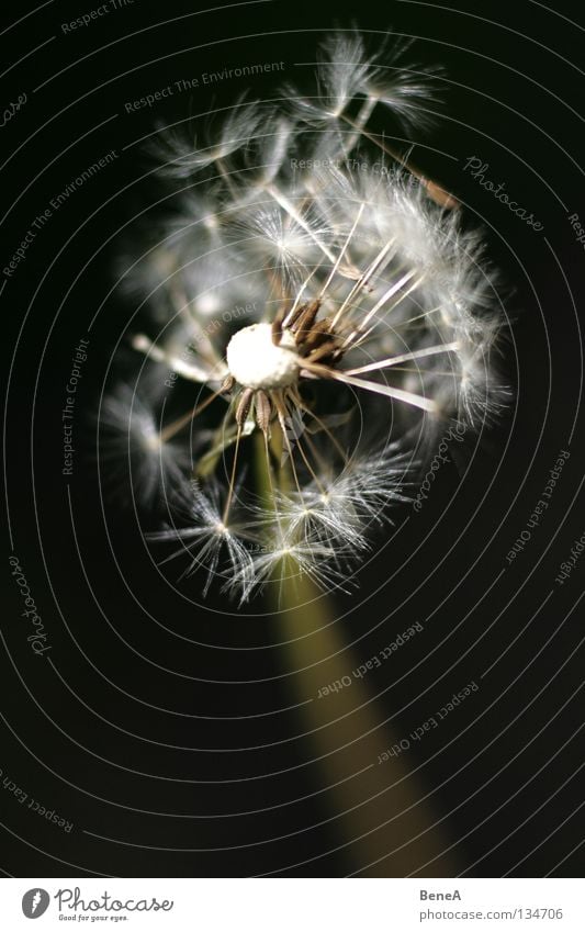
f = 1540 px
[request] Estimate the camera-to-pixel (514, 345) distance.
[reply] 13.0 centimetres.
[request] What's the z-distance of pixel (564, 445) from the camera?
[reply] 13.2 centimetres.
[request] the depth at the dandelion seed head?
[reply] 12.5 centimetres.
